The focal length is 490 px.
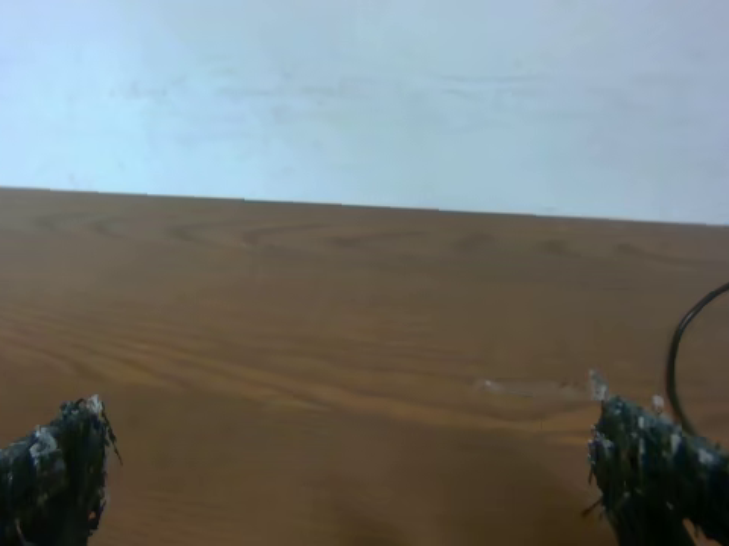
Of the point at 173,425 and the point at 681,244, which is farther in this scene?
the point at 681,244

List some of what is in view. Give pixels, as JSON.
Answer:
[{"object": "black cord", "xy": [673, 351]}]

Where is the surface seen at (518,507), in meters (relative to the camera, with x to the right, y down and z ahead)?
(0.083, 0.128, 0.272)

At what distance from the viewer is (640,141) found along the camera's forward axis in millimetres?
543

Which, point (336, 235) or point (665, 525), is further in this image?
point (336, 235)

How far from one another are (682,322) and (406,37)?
0.382m

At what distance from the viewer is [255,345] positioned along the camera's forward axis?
1.281ft

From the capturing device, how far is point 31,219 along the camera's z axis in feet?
1.991

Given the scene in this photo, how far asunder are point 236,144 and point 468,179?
0.294 metres

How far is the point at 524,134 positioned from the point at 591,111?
6.9cm

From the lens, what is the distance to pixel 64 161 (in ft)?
2.217

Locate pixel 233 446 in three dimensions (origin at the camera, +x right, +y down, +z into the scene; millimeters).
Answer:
(-82, 109, 304)

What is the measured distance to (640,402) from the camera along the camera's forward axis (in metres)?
0.339

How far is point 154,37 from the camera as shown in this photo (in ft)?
1.876

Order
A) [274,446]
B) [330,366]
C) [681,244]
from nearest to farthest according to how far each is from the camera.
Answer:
1. [274,446]
2. [330,366]
3. [681,244]

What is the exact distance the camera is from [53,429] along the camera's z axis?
78 millimetres

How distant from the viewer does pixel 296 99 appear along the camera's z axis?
58.0cm

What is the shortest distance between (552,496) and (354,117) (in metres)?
0.446
